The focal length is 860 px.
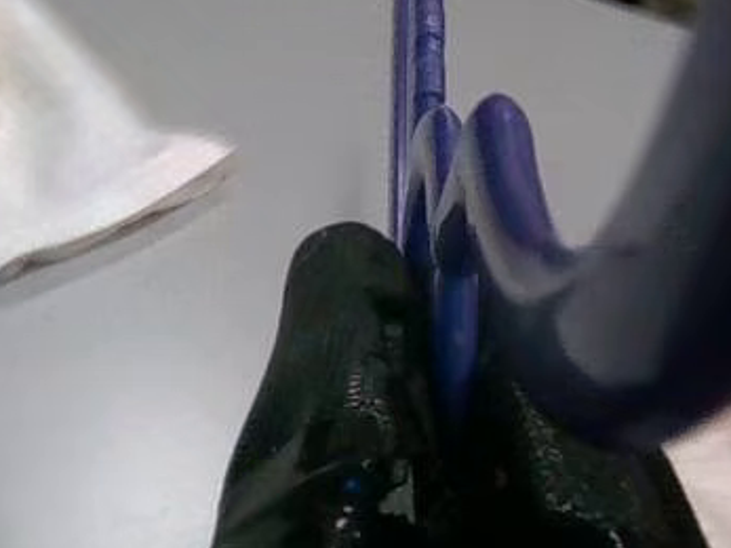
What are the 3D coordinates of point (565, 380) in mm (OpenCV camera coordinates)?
(15, 8, 63)

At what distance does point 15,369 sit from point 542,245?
186 mm

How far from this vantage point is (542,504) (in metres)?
0.064

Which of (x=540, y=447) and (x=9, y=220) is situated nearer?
(x=540, y=447)

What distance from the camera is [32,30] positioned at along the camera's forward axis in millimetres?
327

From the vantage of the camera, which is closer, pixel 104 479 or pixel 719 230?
pixel 719 230

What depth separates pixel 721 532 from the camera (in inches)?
8.42

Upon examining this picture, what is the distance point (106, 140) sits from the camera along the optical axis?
0.993 feet

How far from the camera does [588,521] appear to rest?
6.3 centimetres

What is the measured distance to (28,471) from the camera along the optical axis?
197 mm

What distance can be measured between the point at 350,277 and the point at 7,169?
0.757 ft

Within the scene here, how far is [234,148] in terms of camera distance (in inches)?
12.62

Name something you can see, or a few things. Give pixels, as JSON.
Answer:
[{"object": "hanger", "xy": [424, 142]}]

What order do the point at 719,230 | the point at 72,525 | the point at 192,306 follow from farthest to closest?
the point at 192,306
the point at 72,525
the point at 719,230

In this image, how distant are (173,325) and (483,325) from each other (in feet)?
0.600

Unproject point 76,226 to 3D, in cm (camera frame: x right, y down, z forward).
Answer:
(-9.1, -1.5, 26.4)

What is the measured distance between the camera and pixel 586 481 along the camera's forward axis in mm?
65
